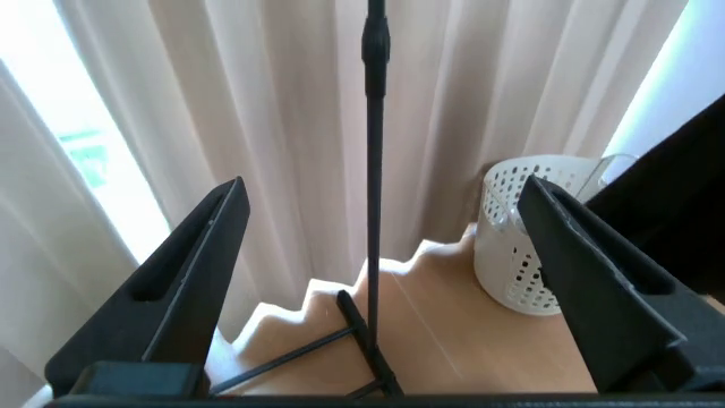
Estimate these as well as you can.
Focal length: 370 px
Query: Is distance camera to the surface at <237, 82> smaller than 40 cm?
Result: nope
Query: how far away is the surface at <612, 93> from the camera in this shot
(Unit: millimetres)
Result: 1110 mm
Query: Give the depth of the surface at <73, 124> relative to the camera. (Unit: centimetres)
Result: 55.6 cm
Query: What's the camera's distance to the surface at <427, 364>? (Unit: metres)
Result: 0.973 m
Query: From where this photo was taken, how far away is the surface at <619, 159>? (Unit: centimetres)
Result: 101.0 cm
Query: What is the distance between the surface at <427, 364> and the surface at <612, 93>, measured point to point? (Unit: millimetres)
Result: 964 mm
